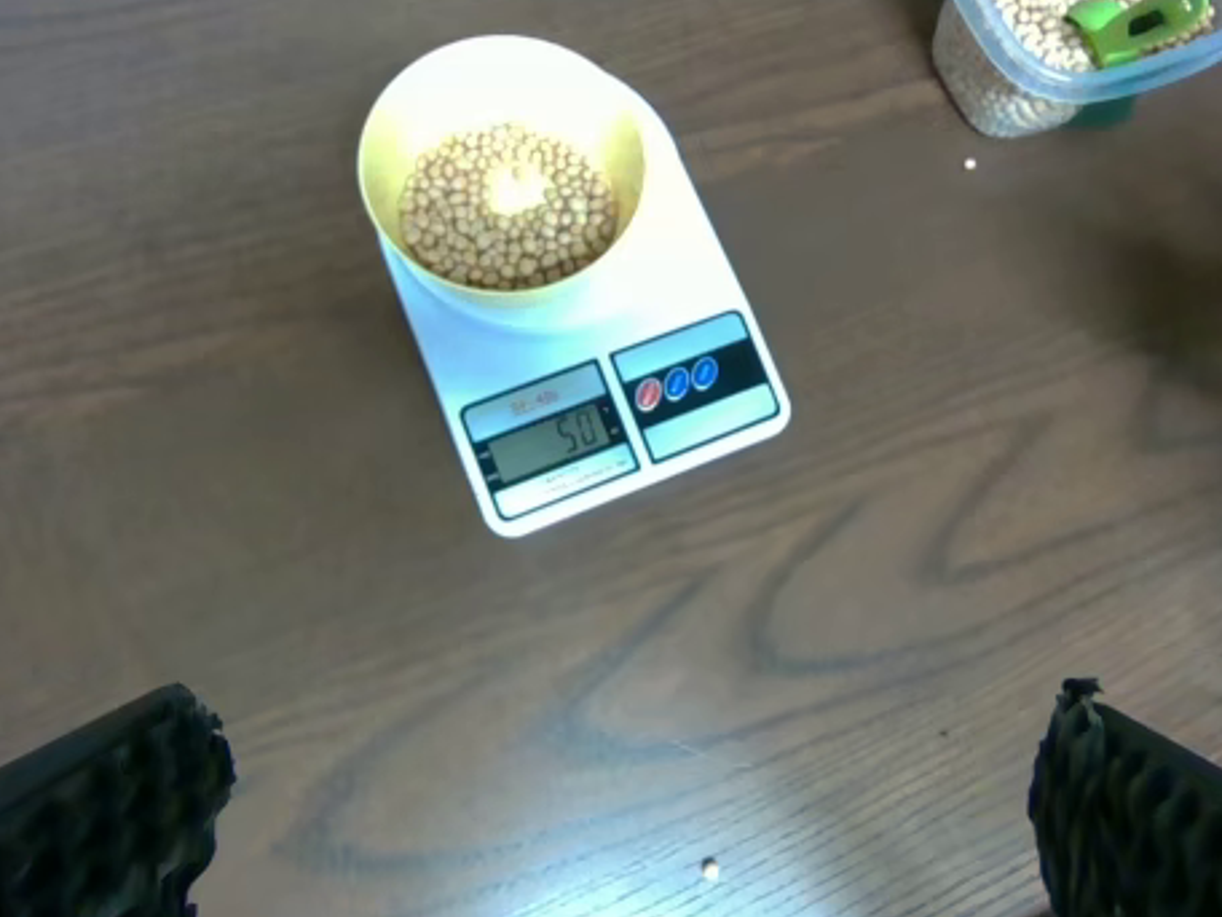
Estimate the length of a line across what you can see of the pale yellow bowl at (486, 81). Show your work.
True size ≈ 11.6 cm
Edges: (437, 287), (562, 50)
Size in pixels = √((562 − 437)² + (287 − 50)²) = 268 px
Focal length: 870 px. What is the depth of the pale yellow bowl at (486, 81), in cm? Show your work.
Depth = focal length × true size ÷ size in pixels = 870 × 11.6 ÷ 268 = 37.7 cm
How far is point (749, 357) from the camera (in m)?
0.413
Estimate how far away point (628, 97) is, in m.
0.371
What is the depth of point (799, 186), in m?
0.461
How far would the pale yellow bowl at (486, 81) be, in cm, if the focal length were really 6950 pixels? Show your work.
Depth = focal length × true size ÷ size in pixels = 6950 × 11.6 ÷ 268 = 300.8 cm
